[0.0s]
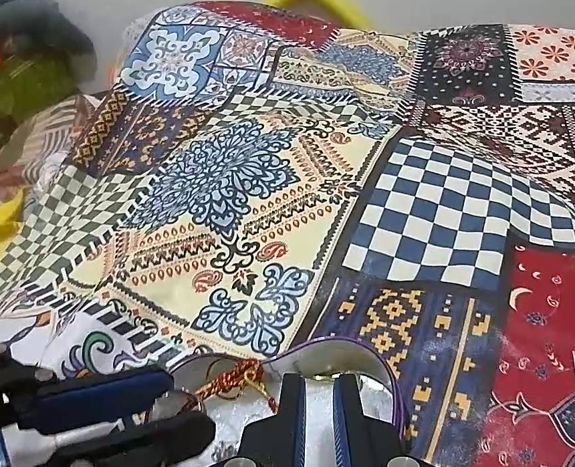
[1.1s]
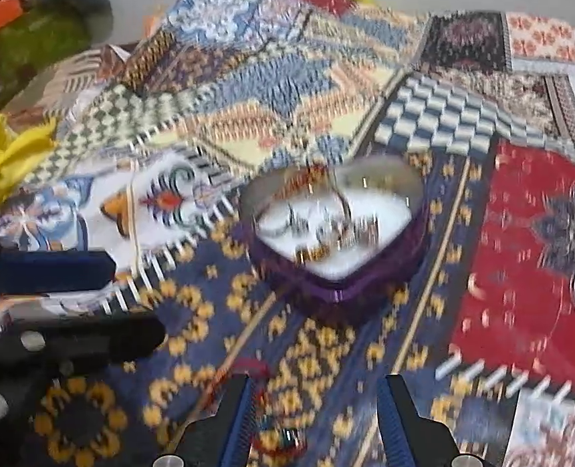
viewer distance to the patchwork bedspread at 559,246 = 0.193 m.
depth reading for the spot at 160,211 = 0.254 m.
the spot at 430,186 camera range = 0.250 m.
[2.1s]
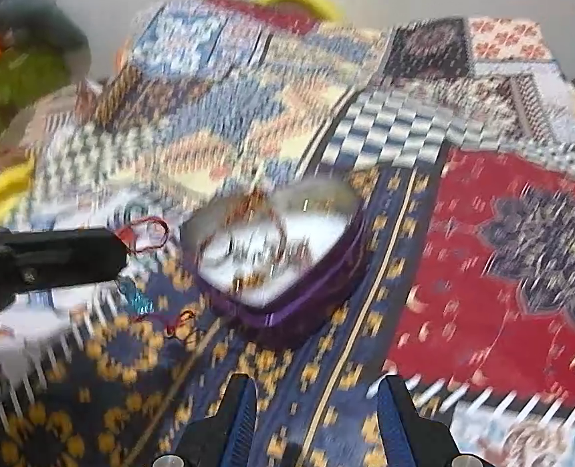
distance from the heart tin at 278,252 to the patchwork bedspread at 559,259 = 0.151 m.
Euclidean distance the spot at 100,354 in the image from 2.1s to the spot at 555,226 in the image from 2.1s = 0.264 m.
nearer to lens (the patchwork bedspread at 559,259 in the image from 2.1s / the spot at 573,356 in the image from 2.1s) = The spot at 573,356 in the image from 2.1s.
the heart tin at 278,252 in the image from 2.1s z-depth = 0.212 m.
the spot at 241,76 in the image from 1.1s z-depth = 0.388 m.
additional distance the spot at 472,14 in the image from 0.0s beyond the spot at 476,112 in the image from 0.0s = 0.599 m.
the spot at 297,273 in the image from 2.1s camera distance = 0.185 m.
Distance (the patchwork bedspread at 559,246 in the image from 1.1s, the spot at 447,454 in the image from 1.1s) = 0.170 m.
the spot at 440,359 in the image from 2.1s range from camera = 0.160 m.
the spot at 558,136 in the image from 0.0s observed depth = 0.366 m.
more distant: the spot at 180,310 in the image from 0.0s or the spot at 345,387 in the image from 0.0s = The spot at 180,310 in the image from 0.0s.
